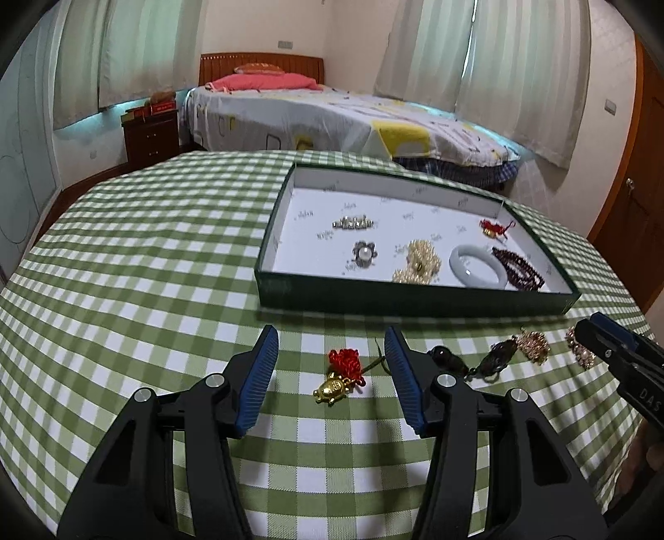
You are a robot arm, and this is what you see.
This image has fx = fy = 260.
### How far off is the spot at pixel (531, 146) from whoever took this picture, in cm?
112.7 cm, roughly.

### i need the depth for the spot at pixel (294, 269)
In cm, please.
That's 20.6 cm.

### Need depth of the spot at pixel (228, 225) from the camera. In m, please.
I'd say 0.246 m.

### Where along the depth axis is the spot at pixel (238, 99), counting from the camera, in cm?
Depth: 91.8 cm.

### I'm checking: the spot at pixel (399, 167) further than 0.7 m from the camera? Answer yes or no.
No

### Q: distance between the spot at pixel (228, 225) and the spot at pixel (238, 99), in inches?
40.6 in or so.

